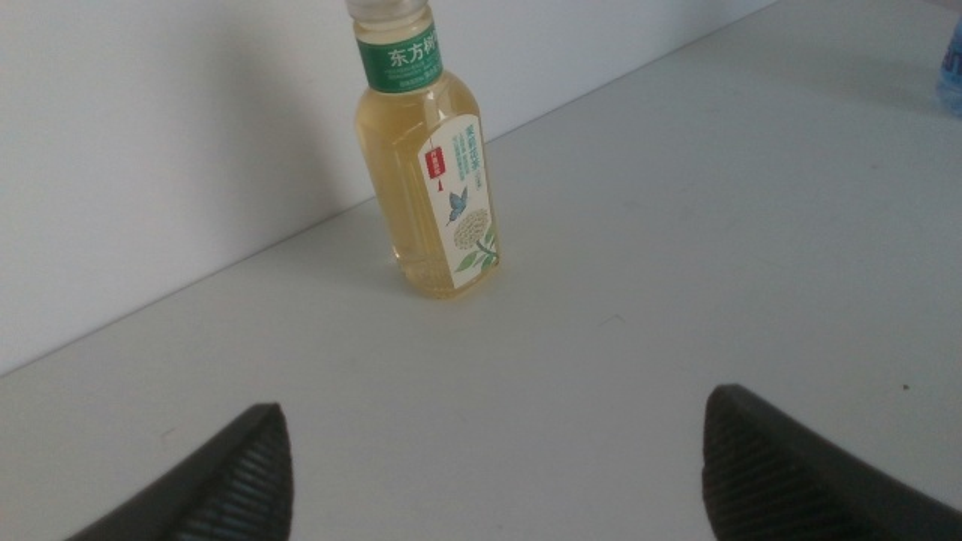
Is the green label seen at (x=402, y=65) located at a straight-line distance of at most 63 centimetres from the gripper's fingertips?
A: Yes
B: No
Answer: A: Yes
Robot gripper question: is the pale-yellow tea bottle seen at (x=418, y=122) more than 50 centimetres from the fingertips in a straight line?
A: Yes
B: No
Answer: B: No
